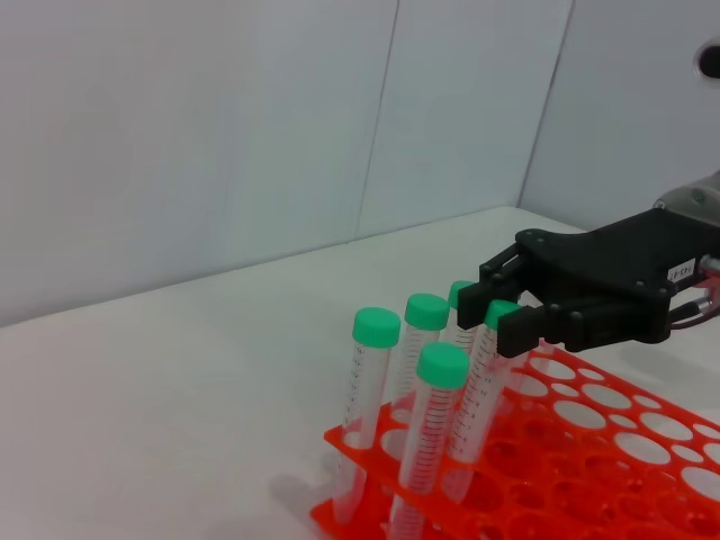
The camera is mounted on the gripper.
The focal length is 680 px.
**Question:** How far away from the viewer does pixel column 513, row 460 sit? Roughly is fine.
**Answer:** approx. 34 cm

**Question:** Please determine how far apart the tube at pixel column 480, row 384 and the wall at pixel column 224, row 134 are. Roughly is fine.
**Answer:** approx. 34 cm

**Question:** Please verify whether the lens is less than 100 cm from the wall at pixel column 224, row 134. (yes/no)
**Answer:** yes

**Question:** How far away does the tube at pixel column 480, row 384 sit from the point where this was shot? Roughly is fine.
**Answer:** approx. 32 cm

**Question:** Is pixel column 272, row 179 nearer to the point the photo was taken from than pixel column 135, row 488? (yes/no)
**Answer:** no

**Question:** So how much further back is pixel column 343, row 289 than pixel column 596, row 524, then? Roughly is fine.
**Answer:** approx. 32 cm

**Question:** How far does pixel column 475, row 456 lie from the point of view of this shot? Roughly is fine.
**Answer:** approx. 33 cm

**Question:** Depth reading at pixel column 352, row 521? Roughly is fine.
**Answer:** approx. 34 cm

